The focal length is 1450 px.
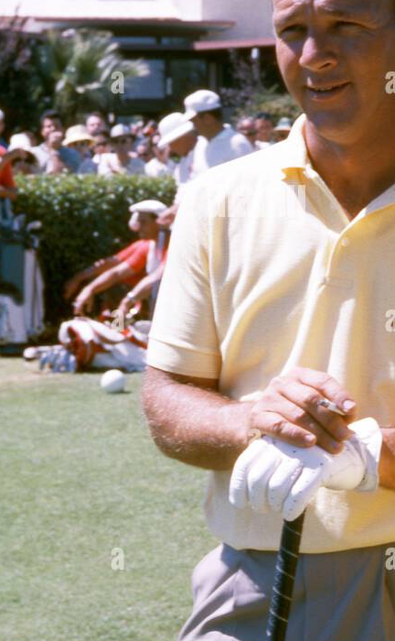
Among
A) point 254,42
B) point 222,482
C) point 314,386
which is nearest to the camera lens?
point 314,386

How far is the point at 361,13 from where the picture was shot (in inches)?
93.3

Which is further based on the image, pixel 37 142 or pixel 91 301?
pixel 37 142

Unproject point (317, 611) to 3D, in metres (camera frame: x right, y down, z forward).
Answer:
(0.20, 0.47, 2.38)

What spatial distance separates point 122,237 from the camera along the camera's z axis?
14440 millimetres

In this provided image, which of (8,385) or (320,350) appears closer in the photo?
(320,350)

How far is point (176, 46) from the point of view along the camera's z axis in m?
45.0

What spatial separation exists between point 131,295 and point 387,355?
9.49m

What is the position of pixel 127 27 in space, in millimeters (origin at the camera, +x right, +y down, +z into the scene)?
(-2135, -8910, 43782)

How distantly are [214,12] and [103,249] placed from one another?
37.7 metres

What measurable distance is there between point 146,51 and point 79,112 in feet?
24.2

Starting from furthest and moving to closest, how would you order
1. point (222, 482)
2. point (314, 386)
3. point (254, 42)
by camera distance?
point (254, 42)
point (222, 482)
point (314, 386)

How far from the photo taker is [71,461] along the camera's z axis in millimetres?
8267

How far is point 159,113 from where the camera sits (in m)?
43.7

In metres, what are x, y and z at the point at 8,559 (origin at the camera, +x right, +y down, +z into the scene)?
(-0.82, 1.04, 6.41)

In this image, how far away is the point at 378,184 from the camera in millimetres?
2483

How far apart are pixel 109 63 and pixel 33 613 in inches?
1347

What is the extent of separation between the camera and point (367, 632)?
7.79 feet

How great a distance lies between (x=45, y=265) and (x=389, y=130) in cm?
1137

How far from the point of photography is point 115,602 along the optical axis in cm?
581

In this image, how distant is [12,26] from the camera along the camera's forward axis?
36.4 metres

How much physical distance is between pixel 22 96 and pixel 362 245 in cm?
3412

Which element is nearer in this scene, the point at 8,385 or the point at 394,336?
the point at 394,336
